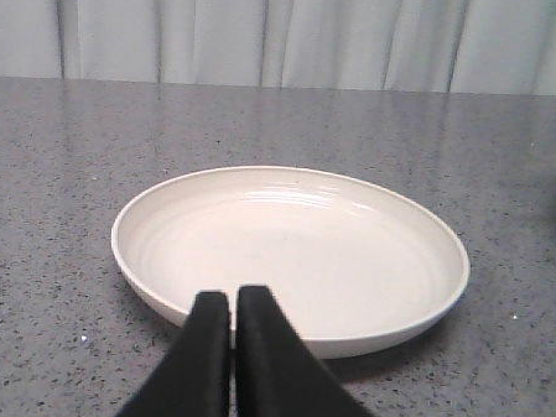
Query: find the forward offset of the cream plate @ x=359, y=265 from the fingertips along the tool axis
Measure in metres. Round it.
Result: 0.22 m forward.
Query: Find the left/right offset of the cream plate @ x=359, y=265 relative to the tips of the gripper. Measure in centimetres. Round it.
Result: It comes to 8 cm to the right.
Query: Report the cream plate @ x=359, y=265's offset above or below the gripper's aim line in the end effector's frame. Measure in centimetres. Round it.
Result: It's 11 cm down.
